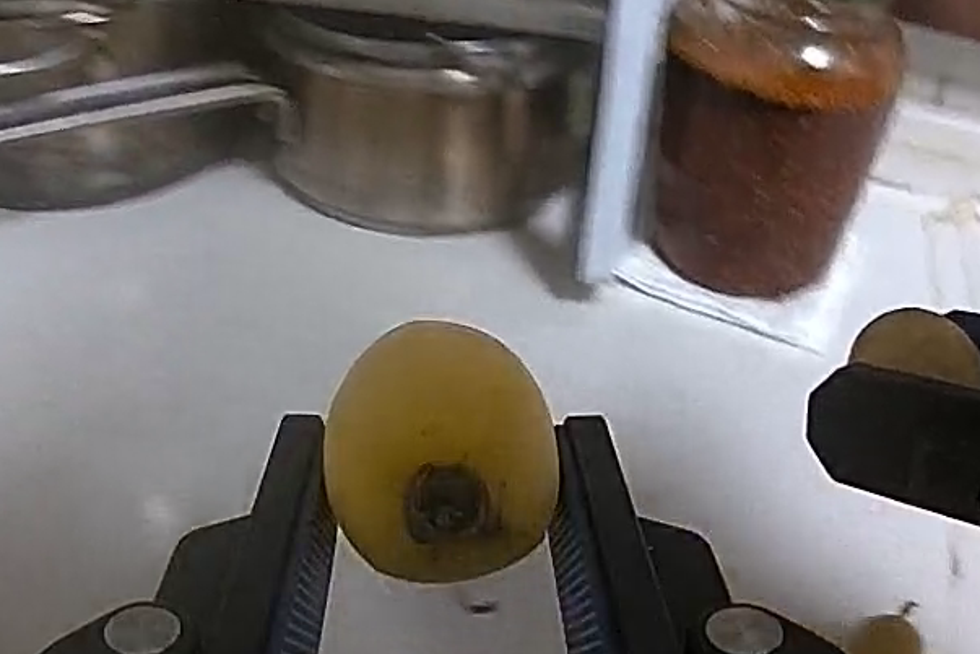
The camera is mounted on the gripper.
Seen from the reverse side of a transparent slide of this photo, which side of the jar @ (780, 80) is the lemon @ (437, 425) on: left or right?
right

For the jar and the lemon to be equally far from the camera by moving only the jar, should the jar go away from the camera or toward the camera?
toward the camera

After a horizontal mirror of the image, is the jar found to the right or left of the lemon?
left

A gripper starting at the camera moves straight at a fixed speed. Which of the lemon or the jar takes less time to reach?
the lemon

